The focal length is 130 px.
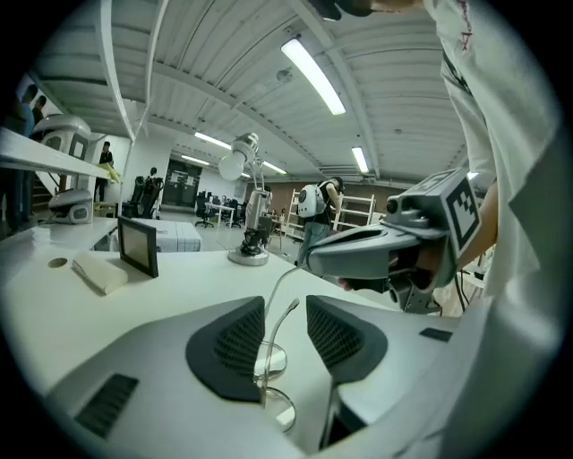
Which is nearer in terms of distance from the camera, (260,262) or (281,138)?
(260,262)

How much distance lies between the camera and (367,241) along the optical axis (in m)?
0.113

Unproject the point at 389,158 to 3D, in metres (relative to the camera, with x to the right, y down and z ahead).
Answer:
(2.679, -1.741, 2.723)

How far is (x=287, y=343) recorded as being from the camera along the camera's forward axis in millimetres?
174

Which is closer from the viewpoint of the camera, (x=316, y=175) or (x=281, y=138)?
(x=281, y=138)

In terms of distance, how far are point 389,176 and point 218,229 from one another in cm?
584.0

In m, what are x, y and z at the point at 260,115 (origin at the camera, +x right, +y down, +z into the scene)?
(-0.499, -2.338, 2.350)

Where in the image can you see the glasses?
[269,359]

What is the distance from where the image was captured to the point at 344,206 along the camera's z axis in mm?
4519

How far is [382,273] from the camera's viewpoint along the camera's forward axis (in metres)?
0.096

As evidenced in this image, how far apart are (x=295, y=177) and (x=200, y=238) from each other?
4.616 metres

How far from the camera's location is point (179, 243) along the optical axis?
30.60 inches

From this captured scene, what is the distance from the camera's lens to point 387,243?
3.80 inches

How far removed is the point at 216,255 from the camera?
1.434 feet

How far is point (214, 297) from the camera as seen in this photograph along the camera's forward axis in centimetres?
23.9

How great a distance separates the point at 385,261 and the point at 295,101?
9.192ft

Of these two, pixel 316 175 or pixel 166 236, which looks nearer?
pixel 166 236

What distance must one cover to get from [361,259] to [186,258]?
44.1cm
